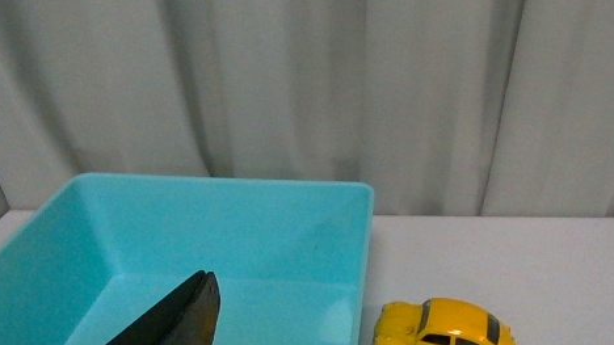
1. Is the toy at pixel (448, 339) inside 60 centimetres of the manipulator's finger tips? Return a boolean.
true
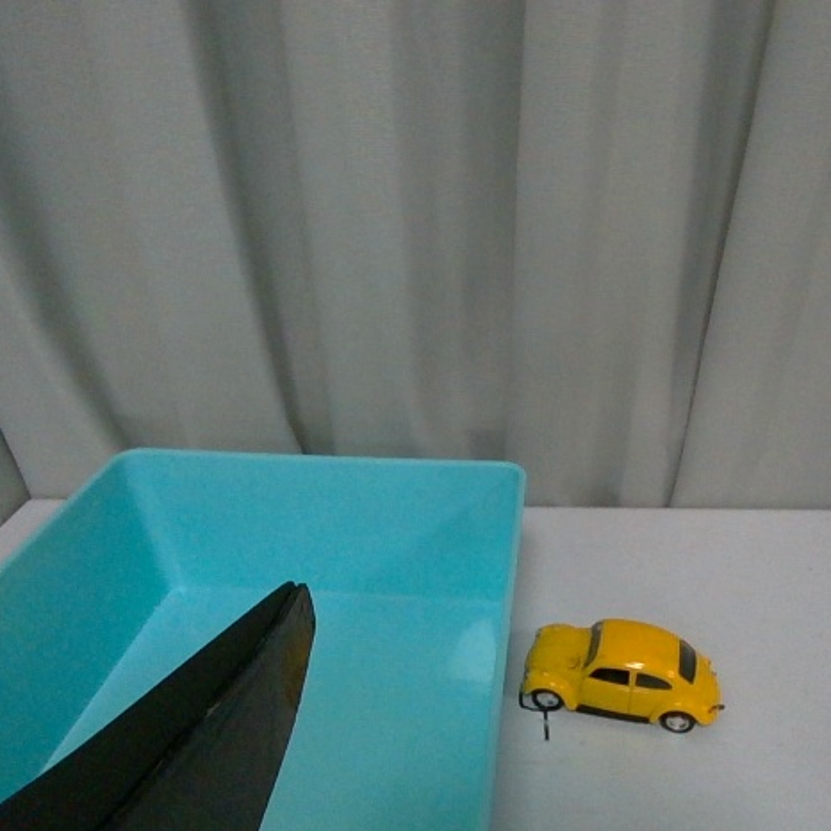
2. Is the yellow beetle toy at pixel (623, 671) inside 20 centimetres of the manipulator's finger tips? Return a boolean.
false
